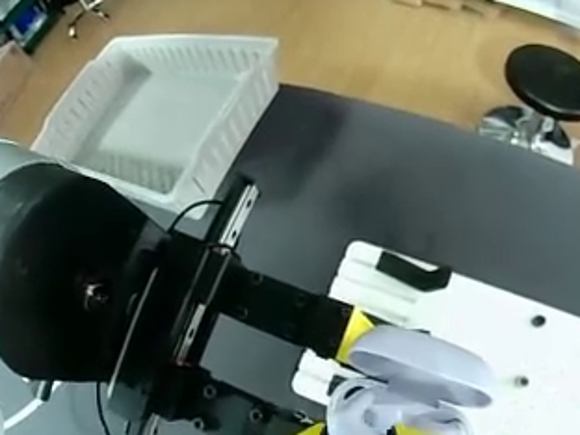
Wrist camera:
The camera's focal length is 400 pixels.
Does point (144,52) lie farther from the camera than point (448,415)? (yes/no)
Yes
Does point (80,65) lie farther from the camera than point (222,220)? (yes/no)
Yes
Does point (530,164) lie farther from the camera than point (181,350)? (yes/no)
Yes
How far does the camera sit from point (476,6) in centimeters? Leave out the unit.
157.8
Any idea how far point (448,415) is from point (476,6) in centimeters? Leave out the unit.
202.2
